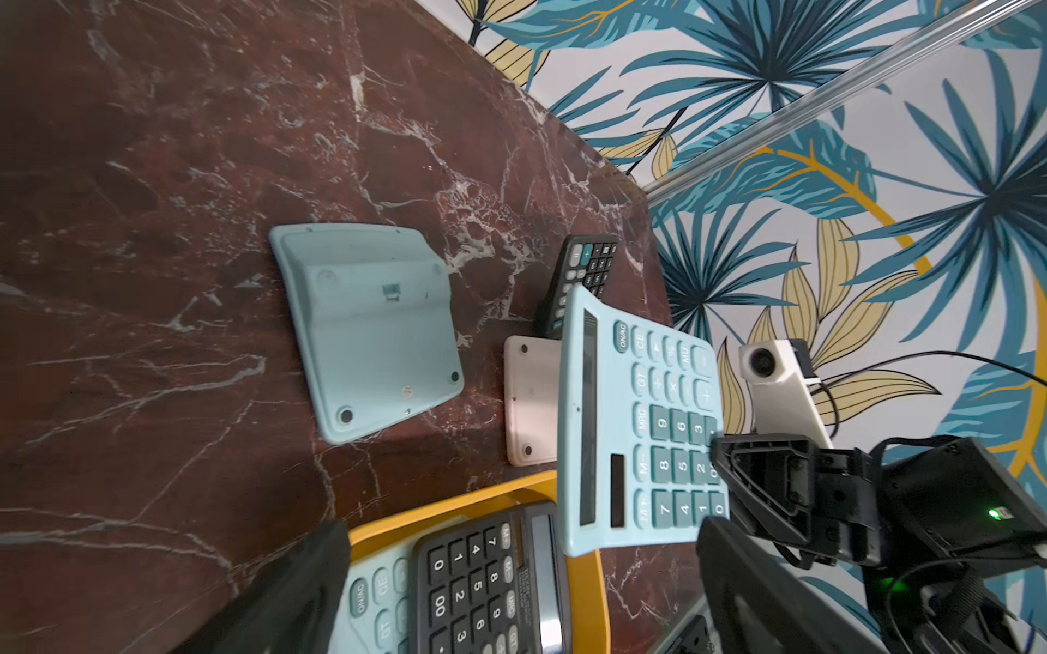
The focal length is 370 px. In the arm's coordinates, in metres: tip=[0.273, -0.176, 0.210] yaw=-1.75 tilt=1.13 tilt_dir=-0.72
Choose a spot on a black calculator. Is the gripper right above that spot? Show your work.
Black calculator: pixel (488, 568)
Where the gripper would land: (276, 515)
Offset right in the image ≈ 0.133 m
Offset up in the image ≈ -0.035 m
Image right, in the arm's axes = (cos(yaw), sin(yaw)) = (cos(-1.75), sin(-1.75)) = (-0.178, -0.984)
Image up, in the arm's axes = (-sin(yaw), cos(yaw)) = (0.984, -0.178)
Move = offset right × image right + offset up × image up = 0.133 × (-0.178, -0.984) + (-0.035) × (0.984, -0.178) = (-0.058, -0.125) m
Target = tip + move = (0.273, -0.176) + (-0.058, -0.125) = (0.215, -0.301) m
Length of the move = √((-0.058)² + (-0.125)²) = 0.138 m
Lined up (within 0.02 m)? 0.138 ≥ 0.02, so no
